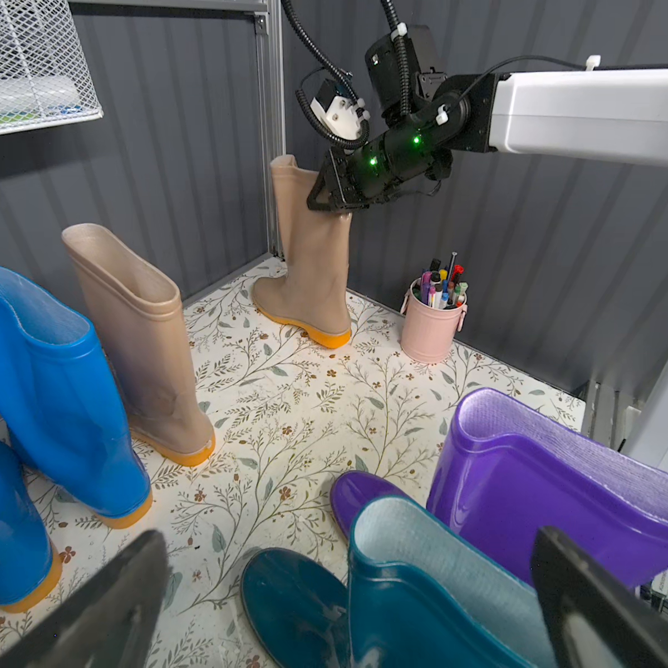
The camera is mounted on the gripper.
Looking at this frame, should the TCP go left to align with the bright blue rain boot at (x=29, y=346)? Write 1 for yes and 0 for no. 1
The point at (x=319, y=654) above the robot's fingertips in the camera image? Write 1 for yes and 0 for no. 0.
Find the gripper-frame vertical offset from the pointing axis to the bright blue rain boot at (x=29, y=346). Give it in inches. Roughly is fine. Down: 2 inches.
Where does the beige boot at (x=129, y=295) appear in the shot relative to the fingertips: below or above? Above.
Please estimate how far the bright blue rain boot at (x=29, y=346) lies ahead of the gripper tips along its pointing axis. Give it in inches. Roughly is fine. 7 inches.
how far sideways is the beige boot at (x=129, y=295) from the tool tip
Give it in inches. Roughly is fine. Left: 7 inches.
